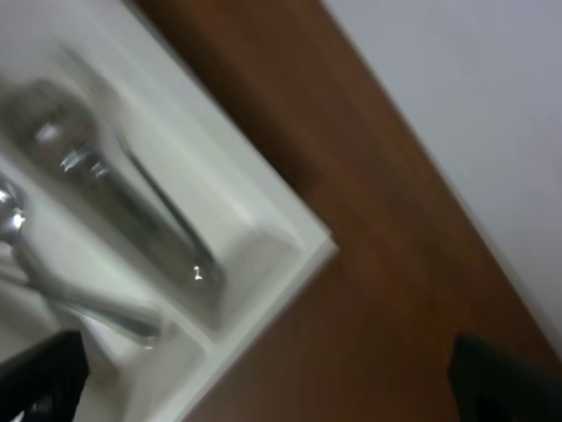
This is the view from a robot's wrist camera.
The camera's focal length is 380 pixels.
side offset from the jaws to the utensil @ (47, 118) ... Left 15.0 cm
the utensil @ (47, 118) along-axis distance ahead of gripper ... 18.9 cm
